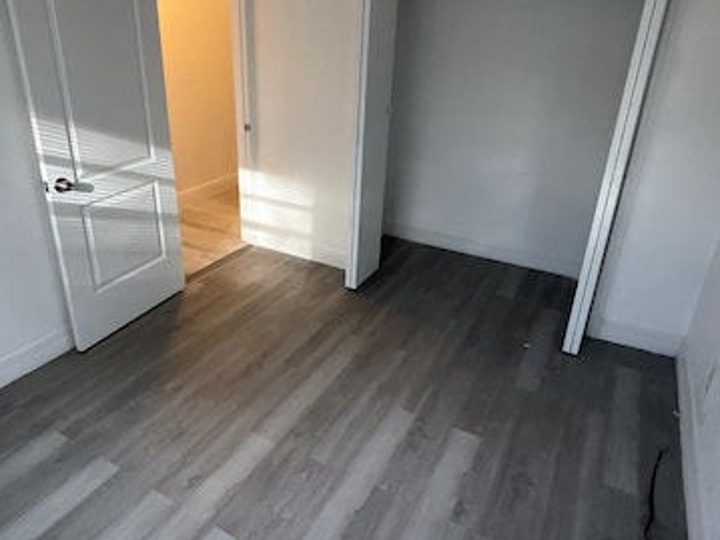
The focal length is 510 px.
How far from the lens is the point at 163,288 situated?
3.10 metres

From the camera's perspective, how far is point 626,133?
7.97 ft

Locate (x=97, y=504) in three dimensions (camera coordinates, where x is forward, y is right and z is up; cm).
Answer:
(188, -96, -84)

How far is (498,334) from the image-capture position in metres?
3.07

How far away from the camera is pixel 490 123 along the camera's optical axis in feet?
12.0

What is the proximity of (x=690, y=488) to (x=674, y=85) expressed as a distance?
5.75ft

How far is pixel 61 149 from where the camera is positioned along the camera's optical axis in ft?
7.46

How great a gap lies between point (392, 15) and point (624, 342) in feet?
7.63

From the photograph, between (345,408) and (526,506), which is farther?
(345,408)

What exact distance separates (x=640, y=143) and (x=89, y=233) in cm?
280

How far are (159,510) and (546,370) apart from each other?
76.9 inches

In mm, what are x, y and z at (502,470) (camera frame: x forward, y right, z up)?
(2171, 565, -797)

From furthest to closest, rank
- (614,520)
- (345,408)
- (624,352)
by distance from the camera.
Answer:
1. (624,352)
2. (345,408)
3. (614,520)

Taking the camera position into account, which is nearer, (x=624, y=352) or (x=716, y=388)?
(x=716, y=388)

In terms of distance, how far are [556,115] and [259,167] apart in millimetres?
2085

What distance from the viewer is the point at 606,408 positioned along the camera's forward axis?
2548 millimetres

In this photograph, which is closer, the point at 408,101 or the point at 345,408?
the point at 345,408

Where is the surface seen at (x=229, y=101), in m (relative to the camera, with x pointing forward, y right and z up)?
(4.87, -1.29, 1.67)

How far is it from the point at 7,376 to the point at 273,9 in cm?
259

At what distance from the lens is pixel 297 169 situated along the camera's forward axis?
357 cm

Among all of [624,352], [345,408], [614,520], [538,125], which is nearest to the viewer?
[614,520]

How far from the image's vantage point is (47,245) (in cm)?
241

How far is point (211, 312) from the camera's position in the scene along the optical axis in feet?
10.1
